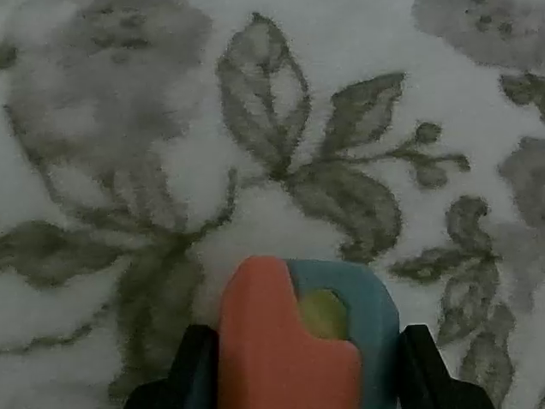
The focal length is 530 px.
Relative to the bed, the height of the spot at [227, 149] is 0 cm.
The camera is 13 cm above the bed.
